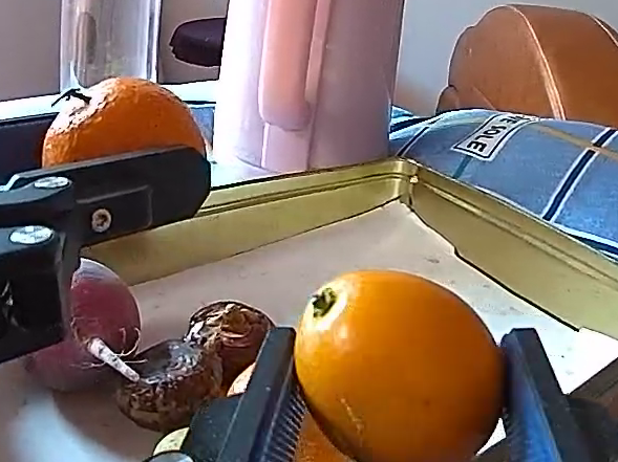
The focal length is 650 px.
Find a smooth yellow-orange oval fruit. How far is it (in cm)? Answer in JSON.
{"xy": [398, 364], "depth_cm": 9.6}
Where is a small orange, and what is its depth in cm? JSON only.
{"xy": [118, 113], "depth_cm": 15.1}
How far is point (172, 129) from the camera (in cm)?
15.9
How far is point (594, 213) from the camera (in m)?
0.41
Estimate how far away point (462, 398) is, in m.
0.10
